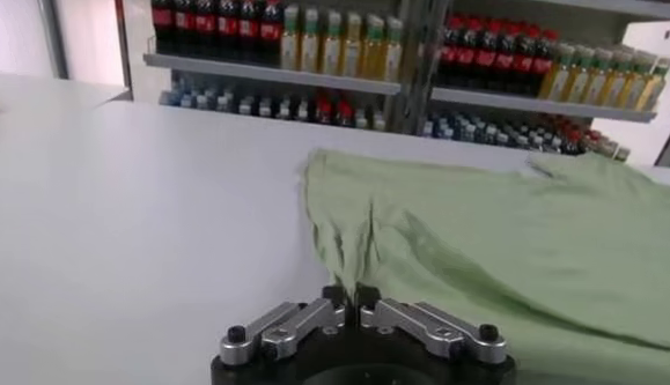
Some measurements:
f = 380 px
Q: Taking the spot at <4, 382> as the reference, how far behind it is the spot at <8, 142> in depth (inches)? Roughly is fine. Number only.
A: 9
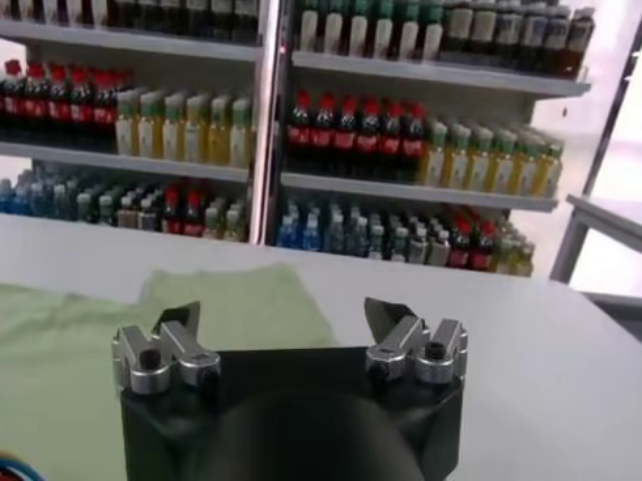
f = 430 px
Q: Taking the spot at <73, 350> as the reference, how far behind it is the spot at <306, 120> in depth (inches)? Roughly is fine. Number only.
A: 38
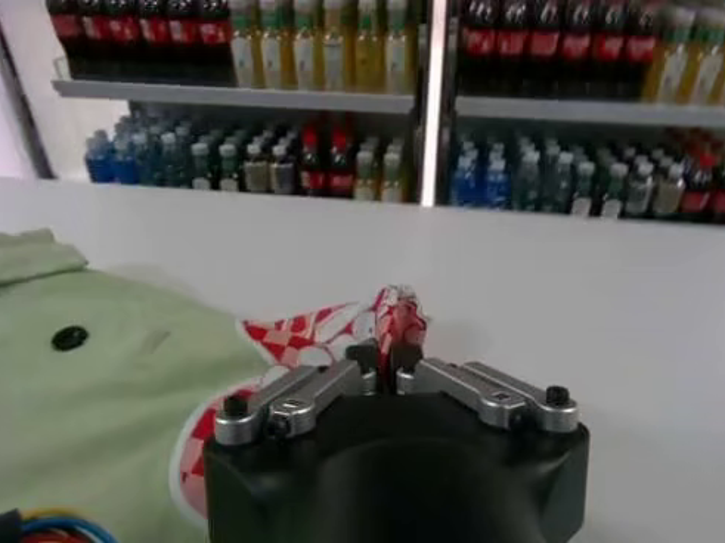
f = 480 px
Q: Taking the spot at <402, 359> as the reference, how far behind it is the spot at <406, 27> in depth (inches)? Roughly is fine. Number only.
A: 33
